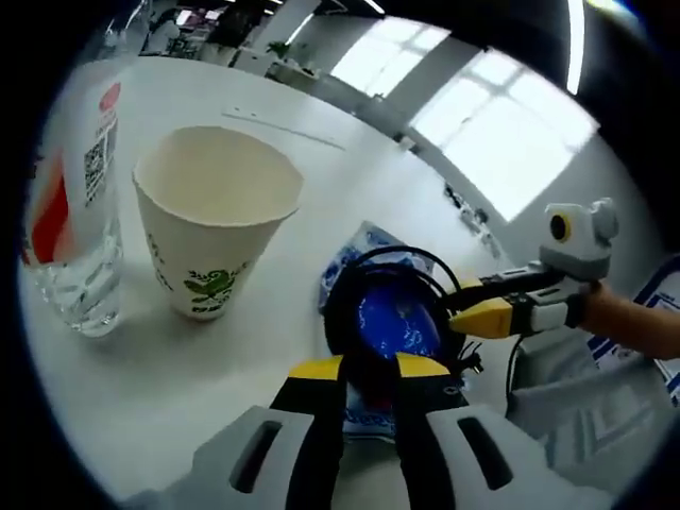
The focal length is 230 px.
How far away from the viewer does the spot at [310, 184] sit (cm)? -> It's roughly 26.7 centimeters from the lens.
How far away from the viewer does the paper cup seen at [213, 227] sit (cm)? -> Somewhere near 4.9 centimeters.
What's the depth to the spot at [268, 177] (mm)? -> Close to 95 millimeters.
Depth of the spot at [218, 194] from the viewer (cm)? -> It's roughly 9.4 centimeters from the lens.
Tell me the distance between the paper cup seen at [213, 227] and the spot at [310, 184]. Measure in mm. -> Roughly 236 millimeters.
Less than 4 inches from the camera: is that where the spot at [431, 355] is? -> no
